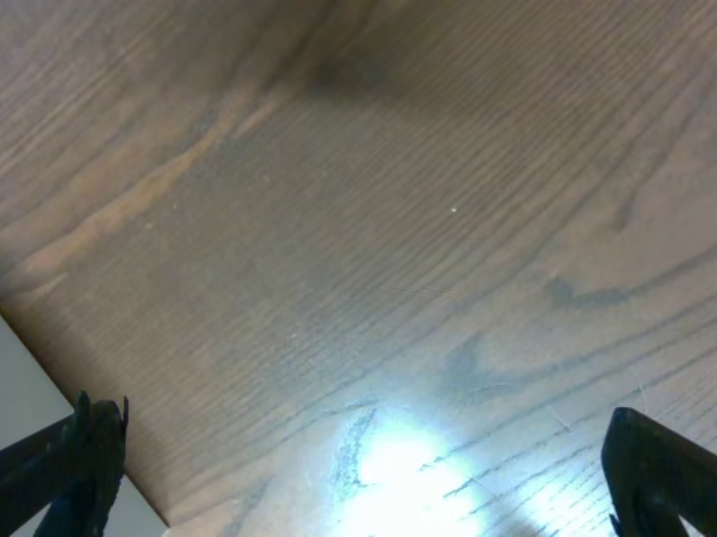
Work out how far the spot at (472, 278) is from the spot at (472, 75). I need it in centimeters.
approx. 11.8 cm
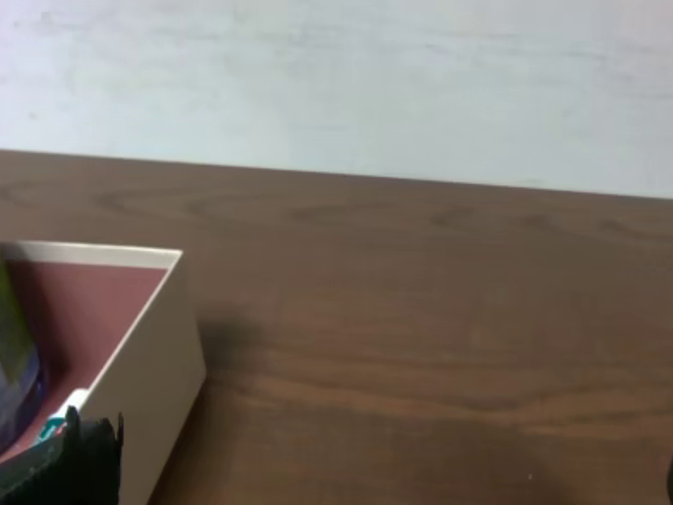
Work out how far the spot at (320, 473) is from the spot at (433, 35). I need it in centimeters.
approx. 41.7 cm
